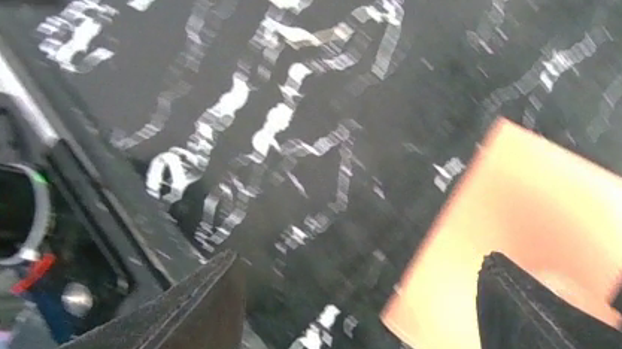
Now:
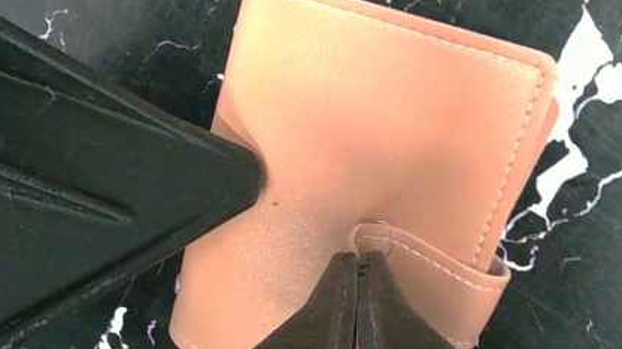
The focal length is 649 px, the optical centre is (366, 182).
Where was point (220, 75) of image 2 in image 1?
[438, 169]
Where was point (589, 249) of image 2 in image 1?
out of view
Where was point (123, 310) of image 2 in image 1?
[333, 310]
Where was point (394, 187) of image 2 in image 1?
[534, 230]
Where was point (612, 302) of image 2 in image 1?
out of view
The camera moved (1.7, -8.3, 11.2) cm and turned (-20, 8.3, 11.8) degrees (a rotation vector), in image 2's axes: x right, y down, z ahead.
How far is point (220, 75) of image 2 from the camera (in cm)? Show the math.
Same point in image 1: (438, 169)
Lens distortion: small
Corrected for the turn = (438, 169) rotated by (20, -8.3, -11.8) degrees = (316, -73)
Disparity in y = -73 - 75 = -148 px
Pixels from centre = -73 - 182 = -255 px
Depth = (focal length × move down - pixels from centre × move ahead) / disparity = (649 × (-8.3) - (-255) × 11.2) / (-148) = (-5386.7 - (-2856)) / (-148) = -2530.7 / (-148) = 17.1 cm
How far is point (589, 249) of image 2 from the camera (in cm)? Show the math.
Same point in image 1: out of view, so can't triangulate
Depth ≈ 15.5 cm
